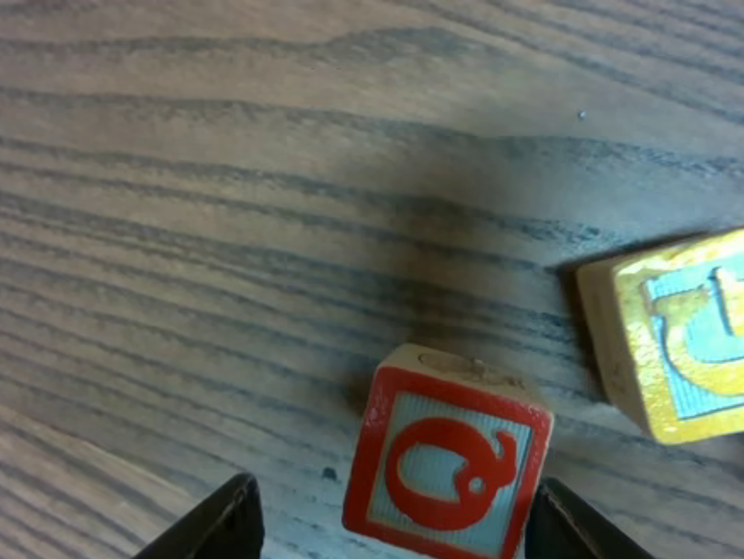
what sideways move puts the gripper in line with the wooden block at pixel column 454, row 435 (m)?
0.010 meters right
